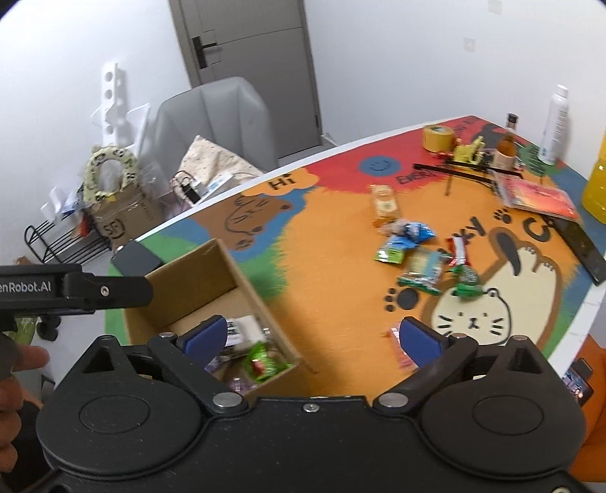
Prompt: What is the distance between the camera and the surface at (196, 118)? Report lengths in inches. Reply in plain English.
Response: About 38.3 in from the camera.

Prompt: Tell me the distance from the viewpoint to the surface at (257, 263). Report lengths in inches. Reply in plain English.
Response: The depth is 17.7 in.

Prompt: Say which is more distant from the camera: the surface at (258, 162) or the surface at (147, 99). Reply in plain English.
Response: the surface at (147, 99)

Prompt: Is the surface at (327, 29) more distant from the camera than 40 in?
Response: yes

Prompt: The surface at (240, 341) is less than 5 in from camera, true?
Response: no

Prompt: Compute the depth of the surface at (483, 70) in camera coordinates. Report lengths in inches. Reply in plain English.
Response: The surface at (483, 70) sits about 27.3 in away.

